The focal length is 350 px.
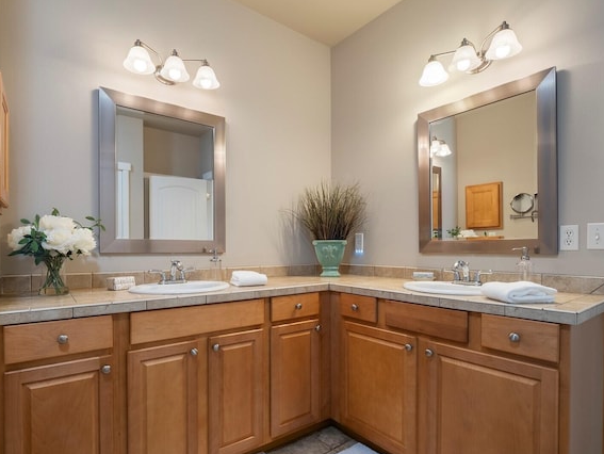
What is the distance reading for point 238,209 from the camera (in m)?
2.25

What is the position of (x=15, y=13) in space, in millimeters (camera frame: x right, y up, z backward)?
(-1322, 984, -1581)

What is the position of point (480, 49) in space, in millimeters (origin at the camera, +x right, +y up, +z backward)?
(948, 940, -1882)

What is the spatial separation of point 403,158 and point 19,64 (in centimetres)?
211

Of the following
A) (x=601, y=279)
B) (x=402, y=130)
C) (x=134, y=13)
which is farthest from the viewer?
(x=402, y=130)

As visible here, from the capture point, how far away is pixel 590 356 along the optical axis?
4.21 ft

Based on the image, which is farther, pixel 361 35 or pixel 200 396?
pixel 361 35

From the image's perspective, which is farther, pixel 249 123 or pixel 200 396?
pixel 249 123

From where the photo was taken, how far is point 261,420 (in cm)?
167

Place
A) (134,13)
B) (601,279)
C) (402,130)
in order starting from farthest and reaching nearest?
(402,130) → (134,13) → (601,279)

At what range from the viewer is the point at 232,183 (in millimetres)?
2239

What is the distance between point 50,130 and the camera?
5.38 ft

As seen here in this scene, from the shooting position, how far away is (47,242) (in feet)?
4.62

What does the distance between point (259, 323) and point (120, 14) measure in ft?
5.91

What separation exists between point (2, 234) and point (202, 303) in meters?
0.94

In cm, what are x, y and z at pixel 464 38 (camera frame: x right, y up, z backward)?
(87, 101, -191)

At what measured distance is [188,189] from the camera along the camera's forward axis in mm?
2043

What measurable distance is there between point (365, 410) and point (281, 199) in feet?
4.66

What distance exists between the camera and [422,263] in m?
2.13

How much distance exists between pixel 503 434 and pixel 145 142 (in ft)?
6.93

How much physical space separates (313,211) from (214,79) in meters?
1.04

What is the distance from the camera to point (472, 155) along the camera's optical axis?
76.3 inches

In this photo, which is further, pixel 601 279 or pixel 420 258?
pixel 420 258
